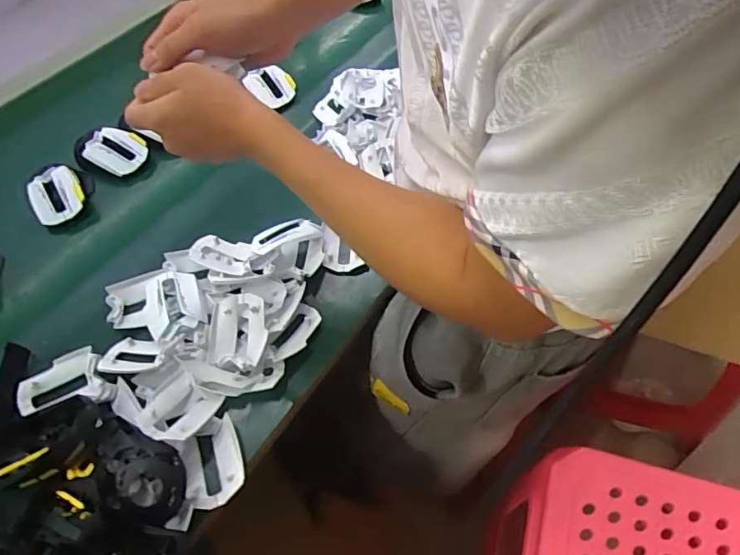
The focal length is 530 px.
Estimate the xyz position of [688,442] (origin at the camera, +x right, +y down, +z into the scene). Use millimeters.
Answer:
(657, 341, 1083)

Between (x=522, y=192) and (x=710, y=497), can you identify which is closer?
(x=522, y=192)

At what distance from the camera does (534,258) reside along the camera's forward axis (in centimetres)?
24.4

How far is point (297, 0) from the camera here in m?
0.419

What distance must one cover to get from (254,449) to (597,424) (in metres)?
0.899

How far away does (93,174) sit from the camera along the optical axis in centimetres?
70.5

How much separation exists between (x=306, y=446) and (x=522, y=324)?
45.3cm

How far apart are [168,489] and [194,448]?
0.057 m

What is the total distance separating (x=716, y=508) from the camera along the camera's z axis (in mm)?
654

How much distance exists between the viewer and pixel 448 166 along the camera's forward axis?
0.380m

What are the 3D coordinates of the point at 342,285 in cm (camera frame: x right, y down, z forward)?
(-3.1, 0.9, 59.3)

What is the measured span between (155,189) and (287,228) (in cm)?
25.5

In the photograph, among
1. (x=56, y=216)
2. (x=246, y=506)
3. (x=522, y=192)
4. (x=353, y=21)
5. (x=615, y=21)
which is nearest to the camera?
(x=615, y=21)

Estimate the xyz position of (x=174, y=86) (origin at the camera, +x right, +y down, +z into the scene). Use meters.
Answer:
(-0.149, -0.145, 0.403)

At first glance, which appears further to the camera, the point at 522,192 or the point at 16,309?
the point at 16,309

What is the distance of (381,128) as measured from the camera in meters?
0.700

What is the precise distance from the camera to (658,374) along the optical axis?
1.133m

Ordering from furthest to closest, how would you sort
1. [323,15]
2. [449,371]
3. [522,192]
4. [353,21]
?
[353,21] → [449,371] → [323,15] → [522,192]

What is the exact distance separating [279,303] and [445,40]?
0.372m

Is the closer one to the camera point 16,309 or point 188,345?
point 188,345

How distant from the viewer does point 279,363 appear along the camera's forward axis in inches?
20.77

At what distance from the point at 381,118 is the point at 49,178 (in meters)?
0.431

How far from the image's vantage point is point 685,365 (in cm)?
111.5
